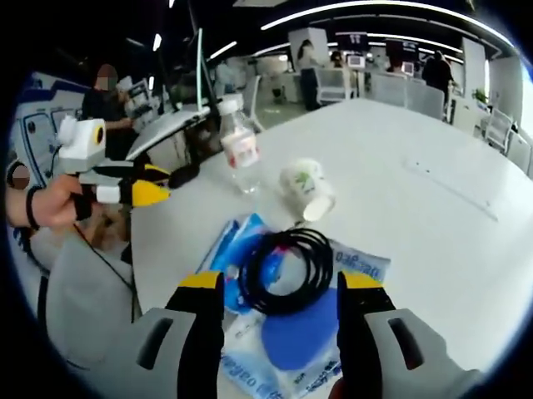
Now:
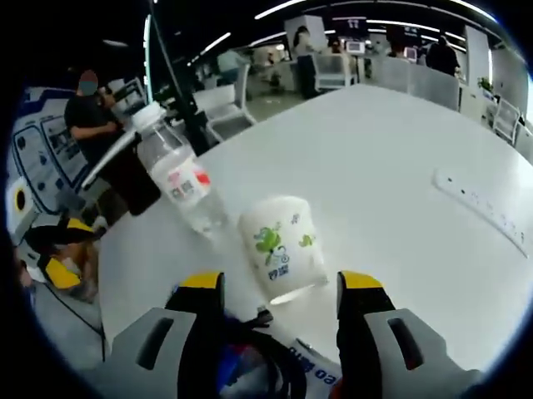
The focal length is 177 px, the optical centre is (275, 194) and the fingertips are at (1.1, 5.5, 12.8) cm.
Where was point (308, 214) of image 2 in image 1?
[321, 171]
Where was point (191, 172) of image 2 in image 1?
[253, 143]
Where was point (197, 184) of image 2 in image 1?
[254, 152]
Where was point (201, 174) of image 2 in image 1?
[256, 147]
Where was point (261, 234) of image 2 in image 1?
[298, 175]
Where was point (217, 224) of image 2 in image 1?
[258, 183]
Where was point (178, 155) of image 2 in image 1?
[247, 132]
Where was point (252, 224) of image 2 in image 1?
[292, 171]
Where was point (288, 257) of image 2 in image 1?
[314, 183]
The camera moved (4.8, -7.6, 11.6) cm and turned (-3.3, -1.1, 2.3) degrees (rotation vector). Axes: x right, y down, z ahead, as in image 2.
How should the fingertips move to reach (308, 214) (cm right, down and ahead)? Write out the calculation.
In image 1: (321, 171)
Lens distortion: small
With the camera's turn undone = (321, 171) rotated by (3.3, 1.1, -2.3) degrees = (324, 158)
Shift in y = 158 − 214 = -56 px
Pixels from centre = 158 − 194 = -36 px
Depth = (focal length × move down − pixels from centre × move ahead) ÷ shift = (177 × (-7.6) − (-36) × 11.6) ÷ (-56) = (-1345.2 − (-417.6)) ÷ (-56) = -927.6 ÷ (-56) = 16.6 cm
Right of the camera ≈ 3.2 cm
Down from the camera ≈ 2.0 cm
Offset = (right, down, depth) − fingertips = (3.2, 2.0, 16.6) − (1.1, 5.5, 12.8) = (2.1, -3.5, 3.8) cm
Between the fingers? no
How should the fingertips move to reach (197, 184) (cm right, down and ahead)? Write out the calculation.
In image 1: (254, 152)
Lens distortion: too large to triangulate
Estimated depth ≈ 17.2 cm
Right of the camera ≈ -8.1 cm
Down from the camera ≈ -1.1 cm
Offset = (right, down, depth) − fingertips = (-8.1, -1.1, 17.2) − (1.1, 5.5, 12.8) = (-9.2, -6.6, 4.4) cm
Between the fingers? no
